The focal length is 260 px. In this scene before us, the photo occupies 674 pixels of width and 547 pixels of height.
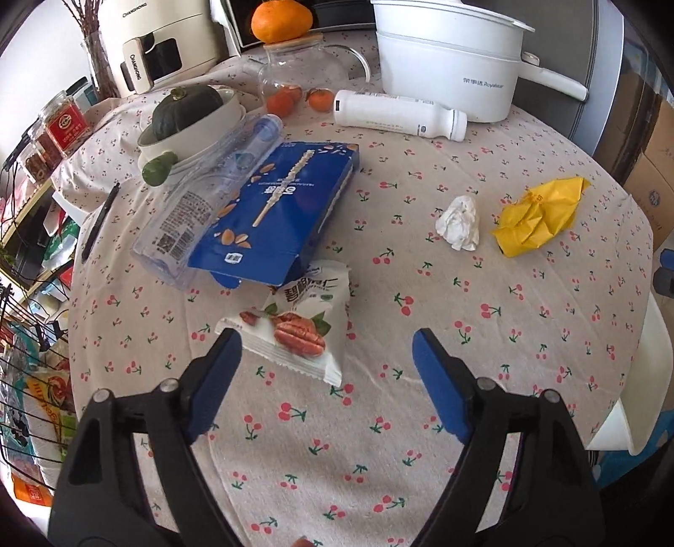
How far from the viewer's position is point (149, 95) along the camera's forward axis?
31.1 centimetres

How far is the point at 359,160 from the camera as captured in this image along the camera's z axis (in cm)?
26.6

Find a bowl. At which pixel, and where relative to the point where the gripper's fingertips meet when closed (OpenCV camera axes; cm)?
[197,134], offset (-14.5, -18.2, 11.0)

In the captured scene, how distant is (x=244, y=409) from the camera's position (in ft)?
0.471

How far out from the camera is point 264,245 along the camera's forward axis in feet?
0.541

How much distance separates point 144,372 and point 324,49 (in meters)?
0.423

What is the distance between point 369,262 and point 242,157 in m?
0.163

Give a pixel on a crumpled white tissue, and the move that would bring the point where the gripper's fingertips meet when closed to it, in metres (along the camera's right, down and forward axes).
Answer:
(458, 222), offset (0.096, -0.065, 0.038)

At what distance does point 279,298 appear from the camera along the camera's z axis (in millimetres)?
167

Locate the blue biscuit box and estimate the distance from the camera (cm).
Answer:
[277, 214], 18.3 cm

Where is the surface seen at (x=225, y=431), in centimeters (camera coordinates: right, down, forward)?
(-6.5, 10.8, 13.4)

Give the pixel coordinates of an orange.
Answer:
(281,18)

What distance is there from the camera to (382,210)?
22.3 cm

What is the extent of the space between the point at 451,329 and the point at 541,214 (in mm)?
109

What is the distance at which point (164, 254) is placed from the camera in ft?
0.530

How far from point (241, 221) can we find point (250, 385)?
11.7 centimetres

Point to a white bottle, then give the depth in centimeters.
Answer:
(400, 115), 25.6 centimeters

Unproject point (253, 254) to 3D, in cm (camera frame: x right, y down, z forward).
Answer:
(-4.6, -0.6, 16.1)

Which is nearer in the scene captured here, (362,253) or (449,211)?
(449,211)

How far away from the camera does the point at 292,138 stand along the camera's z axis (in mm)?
312

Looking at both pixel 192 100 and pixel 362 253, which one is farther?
pixel 192 100

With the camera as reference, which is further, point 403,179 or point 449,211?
point 403,179

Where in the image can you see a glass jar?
(294, 75)
